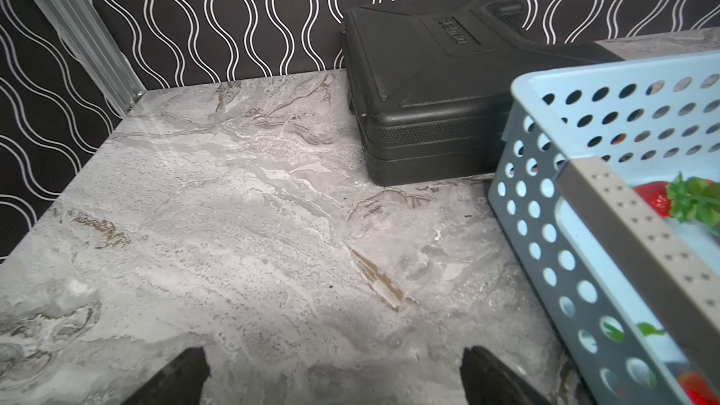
distance, fingertips to the black case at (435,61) ... 212 millimeters
